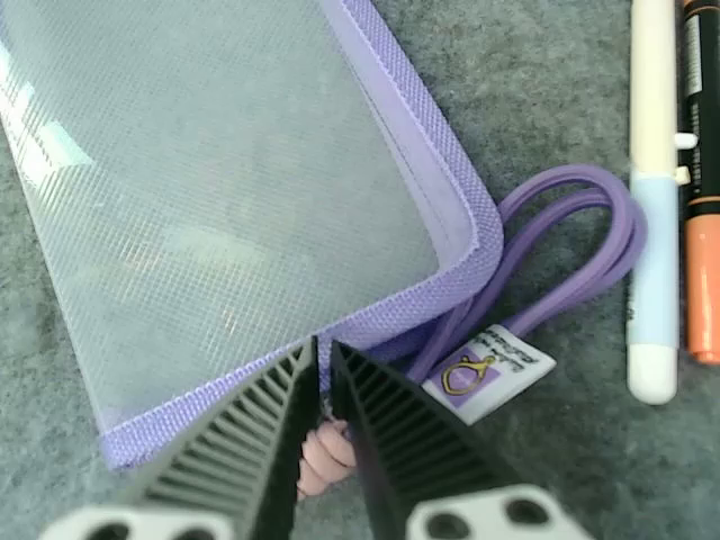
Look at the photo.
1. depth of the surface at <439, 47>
Roughly 0.181 metres.
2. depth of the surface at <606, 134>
Roughly 0.164 metres.
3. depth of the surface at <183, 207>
Roughly 0.175 metres.
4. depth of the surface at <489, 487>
Roughly 0.081 metres.
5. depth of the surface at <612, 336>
Roughly 0.147 metres.
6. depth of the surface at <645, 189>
Roughly 0.153 metres.
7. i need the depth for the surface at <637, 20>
Roughly 0.168 metres.
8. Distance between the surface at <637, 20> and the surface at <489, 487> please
Roughly 0.162 metres.
